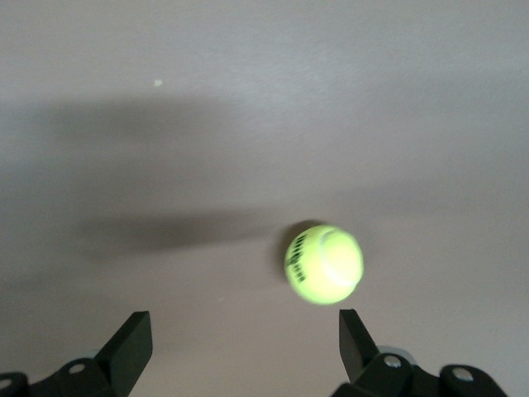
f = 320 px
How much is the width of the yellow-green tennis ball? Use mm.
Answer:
67mm wide.
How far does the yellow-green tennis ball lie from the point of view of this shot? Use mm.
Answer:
261mm.
